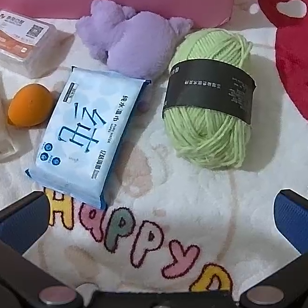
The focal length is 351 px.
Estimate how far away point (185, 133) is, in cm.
27.6
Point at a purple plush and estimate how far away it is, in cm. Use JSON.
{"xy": [130, 39], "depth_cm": 33.6}
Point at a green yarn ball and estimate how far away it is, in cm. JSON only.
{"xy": [208, 98], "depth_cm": 26.8}
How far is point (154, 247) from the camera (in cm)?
27.8
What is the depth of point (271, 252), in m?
0.272
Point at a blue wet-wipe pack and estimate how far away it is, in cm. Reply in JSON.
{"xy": [88, 133], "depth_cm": 31.2}
